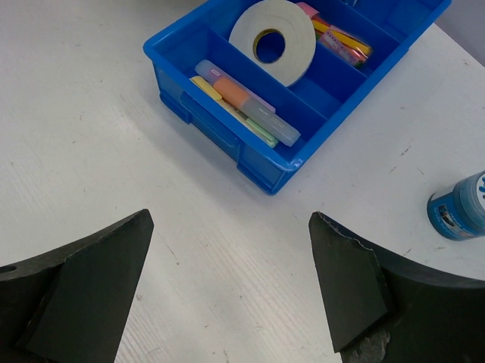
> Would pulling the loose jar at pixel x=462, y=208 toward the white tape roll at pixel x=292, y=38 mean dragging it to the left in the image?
yes
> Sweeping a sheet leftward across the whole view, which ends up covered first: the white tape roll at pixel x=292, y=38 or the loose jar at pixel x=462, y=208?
the loose jar
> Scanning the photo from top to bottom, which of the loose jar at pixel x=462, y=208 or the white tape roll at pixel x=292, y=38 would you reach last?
the loose jar
